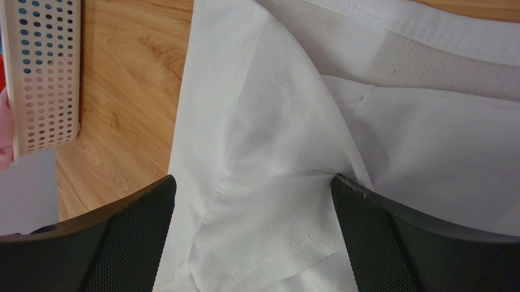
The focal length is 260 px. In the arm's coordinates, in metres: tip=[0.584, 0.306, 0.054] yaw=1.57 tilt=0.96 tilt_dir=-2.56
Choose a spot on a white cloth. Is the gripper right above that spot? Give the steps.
White cloth: pixel (362, 88)
Where the gripper would land: (275, 169)
Offset right in the picture ≈ 0.049 m
Offset up in the picture ≈ 0.047 m
Picture right, in the arm's axes = (cos(yaw), sin(yaw)) = (cos(1.57), sin(1.57)) = (0.001, 1.000)
Picture up, in the arm's axes = (-sin(yaw), cos(yaw)) = (-1.000, 0.001)
Move = offset right · picture right + offset up · picture up = 0.049 · (0.001, 1.000) + 0.047 · (-1.000, 0.001) = (-0.047, 0.049) m
Goal = tip + move = (0.584, 0.306) + (-0.047, 0.049) = (0.537, 0.355) m
Distance to move = √((-0.047)² + 0.049²) = 0.068 m
Lined up (within 0.02 m)? 0.068 ≥ 0.02, so no
